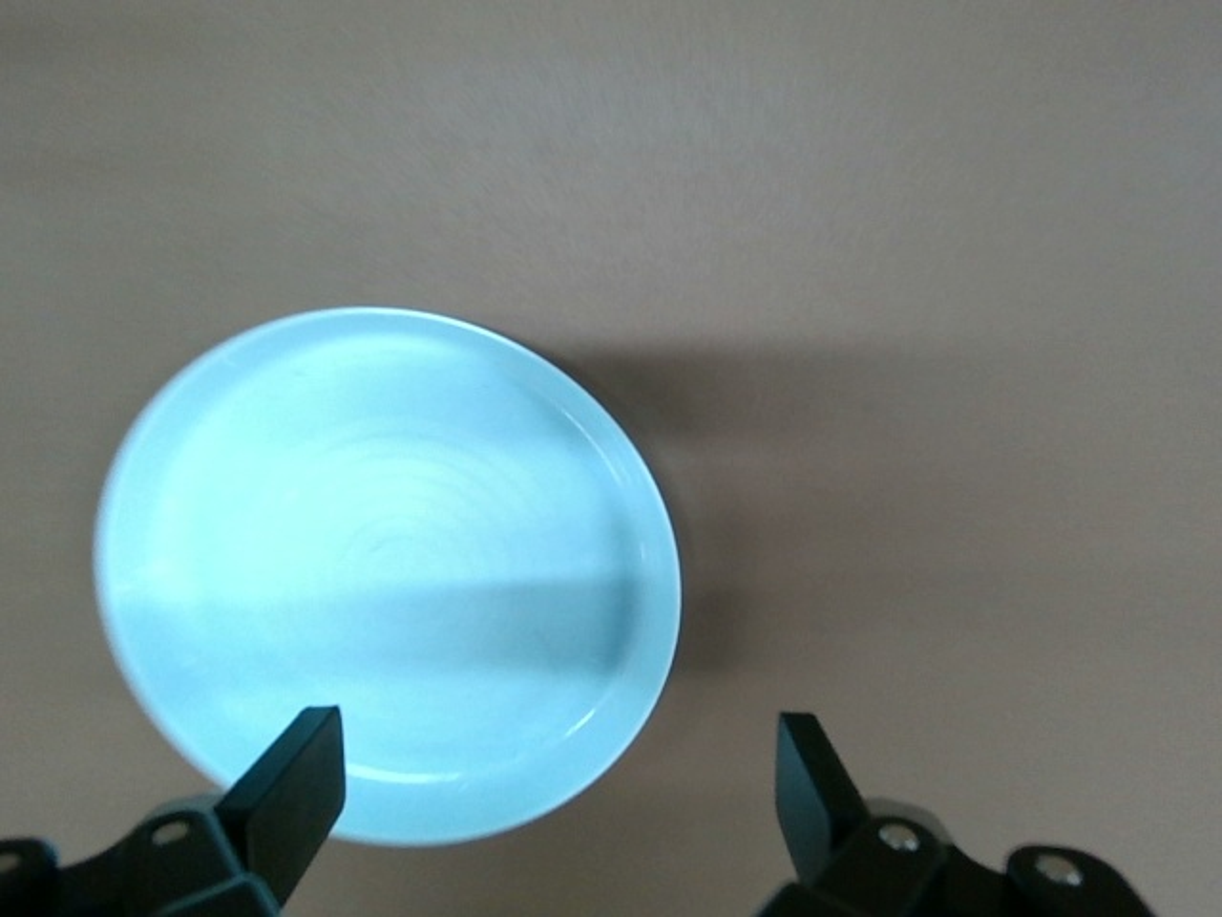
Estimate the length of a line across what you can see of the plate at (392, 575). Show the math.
Real size ≈ 19.3 cm
Edge pixels: (114, 458), (662, 688)
Apparent size = √((662 - 114)² + (688 - 458)²) = 594 px
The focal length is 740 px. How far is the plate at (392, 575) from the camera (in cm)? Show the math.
Depth = focal length · real size / apparent size = 740 · 19.3 / 594 = 24.0 cm
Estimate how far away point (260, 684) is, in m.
0.258
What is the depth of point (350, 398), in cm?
23.5
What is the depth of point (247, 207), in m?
0.222
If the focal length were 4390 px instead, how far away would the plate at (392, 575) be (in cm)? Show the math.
Depth = focal length · real size / apparent size = 4390 · 19.3 / 594 = 142.6 cm
